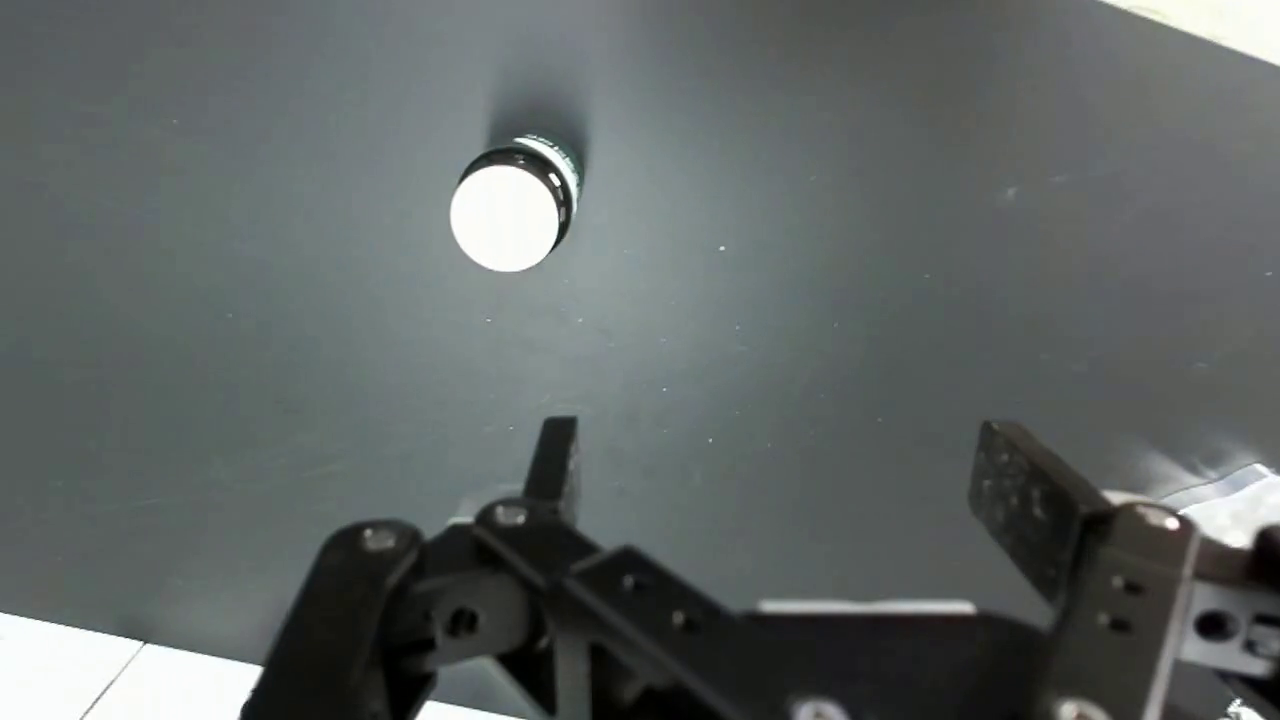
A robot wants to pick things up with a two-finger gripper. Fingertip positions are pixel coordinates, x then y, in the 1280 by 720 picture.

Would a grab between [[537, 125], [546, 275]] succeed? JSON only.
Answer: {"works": true}

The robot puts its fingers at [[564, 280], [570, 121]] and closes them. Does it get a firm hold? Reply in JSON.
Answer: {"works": false, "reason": "slips"}

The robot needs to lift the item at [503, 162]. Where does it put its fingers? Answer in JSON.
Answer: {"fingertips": [[450, 156], [574, 243]]}

